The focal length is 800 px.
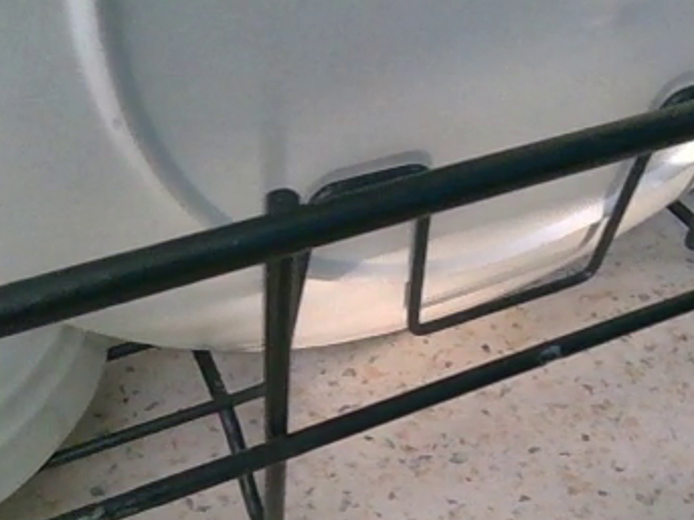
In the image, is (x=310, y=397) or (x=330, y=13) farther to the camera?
(x=310, y=397)

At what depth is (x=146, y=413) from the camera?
0.693ft

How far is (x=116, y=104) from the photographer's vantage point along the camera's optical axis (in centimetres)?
11.3

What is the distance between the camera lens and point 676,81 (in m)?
0.16

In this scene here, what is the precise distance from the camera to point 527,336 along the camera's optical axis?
0.23m

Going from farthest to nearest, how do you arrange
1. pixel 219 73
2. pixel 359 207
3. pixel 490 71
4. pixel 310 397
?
1. pixel 310 397
2. pixel 490 71
3. pixel 219 73
4. pixel 359 207

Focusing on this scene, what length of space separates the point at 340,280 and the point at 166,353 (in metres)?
0.08

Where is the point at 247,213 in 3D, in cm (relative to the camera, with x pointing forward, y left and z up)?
(14.0, 1.7, 0.8)

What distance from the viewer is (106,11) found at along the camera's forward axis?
0.10 meters

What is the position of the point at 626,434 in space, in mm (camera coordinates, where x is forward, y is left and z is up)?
(206, -75, -46)

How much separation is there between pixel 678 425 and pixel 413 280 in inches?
3.53

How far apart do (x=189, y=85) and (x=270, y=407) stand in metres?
0.05

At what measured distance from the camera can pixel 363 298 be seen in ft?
0.60

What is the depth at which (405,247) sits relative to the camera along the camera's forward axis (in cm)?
17.6

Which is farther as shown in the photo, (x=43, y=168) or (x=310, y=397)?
(x=310, y=397)

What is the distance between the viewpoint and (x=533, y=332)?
9.18 inches

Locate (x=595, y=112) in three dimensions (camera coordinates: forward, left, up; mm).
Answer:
(159, -49, 29)

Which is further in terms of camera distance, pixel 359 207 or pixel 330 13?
pixel 330 13

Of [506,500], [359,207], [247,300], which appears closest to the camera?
[359,207]

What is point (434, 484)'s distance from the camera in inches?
7.68

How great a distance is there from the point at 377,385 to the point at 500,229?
61 mm

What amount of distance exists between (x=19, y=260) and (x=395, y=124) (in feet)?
0.22

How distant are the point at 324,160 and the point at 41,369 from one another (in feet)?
0.25
